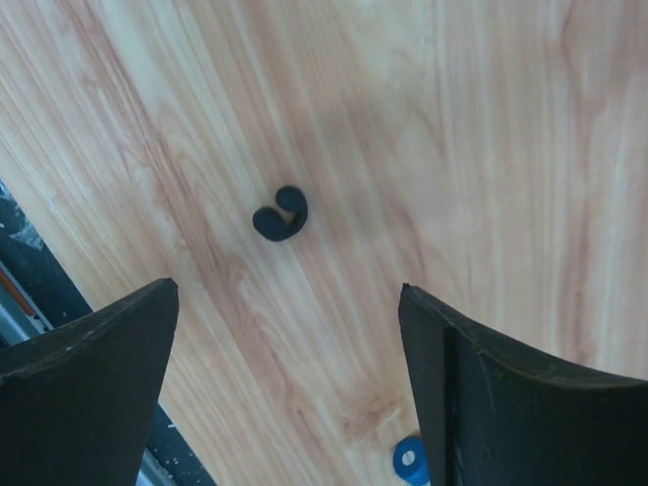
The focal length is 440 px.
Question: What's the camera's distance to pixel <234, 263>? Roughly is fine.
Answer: 21 centimeters

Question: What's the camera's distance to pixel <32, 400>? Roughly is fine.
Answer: 7 centimeters

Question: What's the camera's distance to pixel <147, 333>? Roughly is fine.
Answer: 12 centimeters

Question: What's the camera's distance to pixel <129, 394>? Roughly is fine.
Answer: 10 centimeters

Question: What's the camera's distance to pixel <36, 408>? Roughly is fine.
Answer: 7 centimeters

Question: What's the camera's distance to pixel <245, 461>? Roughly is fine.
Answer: 28 centimeters

